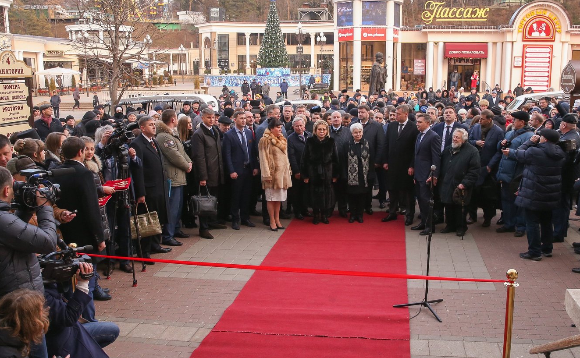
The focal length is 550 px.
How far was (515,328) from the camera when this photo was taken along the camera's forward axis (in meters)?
5.56

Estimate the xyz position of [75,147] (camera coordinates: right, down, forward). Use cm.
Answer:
(-228, -33, 597)

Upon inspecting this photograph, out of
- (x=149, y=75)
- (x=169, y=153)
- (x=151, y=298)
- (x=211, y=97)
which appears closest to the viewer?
(x=151, y=298)

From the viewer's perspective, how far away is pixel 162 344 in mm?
5481

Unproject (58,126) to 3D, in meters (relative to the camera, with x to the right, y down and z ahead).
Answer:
(-4.94, -1.13, 12.01)

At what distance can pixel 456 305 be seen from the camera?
20.4 ft

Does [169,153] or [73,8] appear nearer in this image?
[169,153]

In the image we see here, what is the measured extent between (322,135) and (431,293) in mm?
3684

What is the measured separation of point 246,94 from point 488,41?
19.3 m

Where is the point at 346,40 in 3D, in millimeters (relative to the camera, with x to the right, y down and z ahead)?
(4439, -10720, 42289)

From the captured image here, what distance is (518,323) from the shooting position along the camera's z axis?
5692 millimetres

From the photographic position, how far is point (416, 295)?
653 cm

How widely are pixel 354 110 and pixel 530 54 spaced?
3220 cm

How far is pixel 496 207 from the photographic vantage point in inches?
376

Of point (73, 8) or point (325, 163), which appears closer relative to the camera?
point (325, 163)

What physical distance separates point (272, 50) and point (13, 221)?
151 ft

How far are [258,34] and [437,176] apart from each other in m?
58.5

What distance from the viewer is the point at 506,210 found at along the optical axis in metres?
9.09

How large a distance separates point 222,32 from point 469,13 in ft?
105

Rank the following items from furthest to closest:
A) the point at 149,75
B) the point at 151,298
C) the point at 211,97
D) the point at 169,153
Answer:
the point at 149,75 → the point at 211,97 → the point at 169,153 → the point at 151,298

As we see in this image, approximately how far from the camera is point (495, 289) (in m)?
6.73

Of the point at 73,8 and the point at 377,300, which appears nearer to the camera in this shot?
the point at 377,300

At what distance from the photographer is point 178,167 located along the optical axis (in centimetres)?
863
